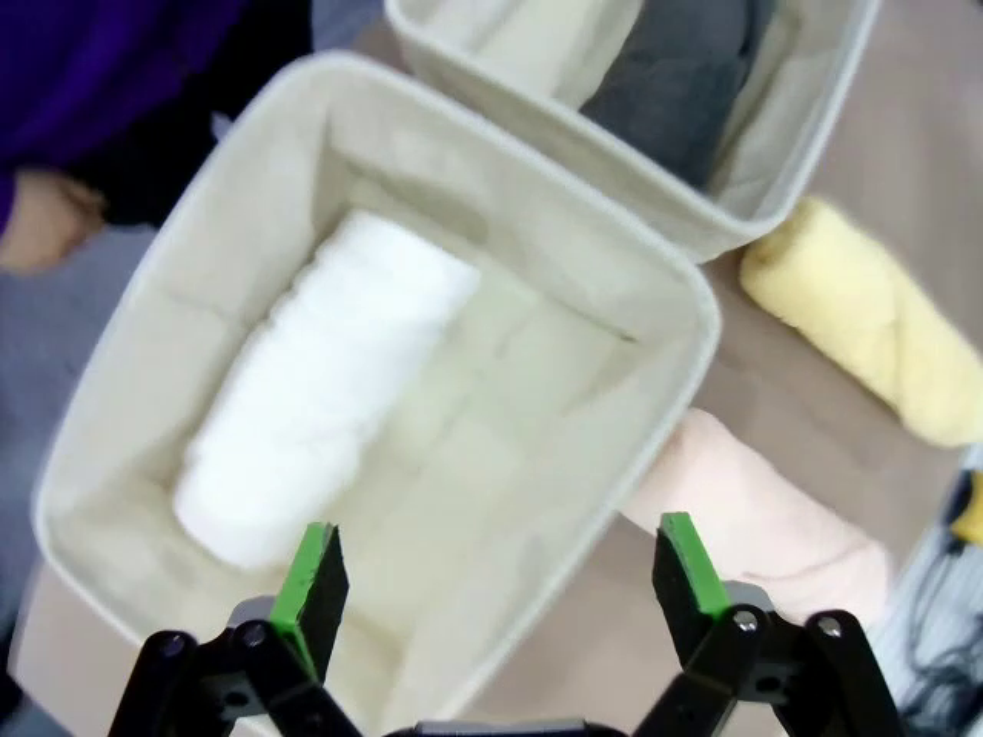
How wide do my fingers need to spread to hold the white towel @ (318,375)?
0.089m.
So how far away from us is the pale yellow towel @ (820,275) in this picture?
0.281m.
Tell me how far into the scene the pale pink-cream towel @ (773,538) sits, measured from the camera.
0.285m.
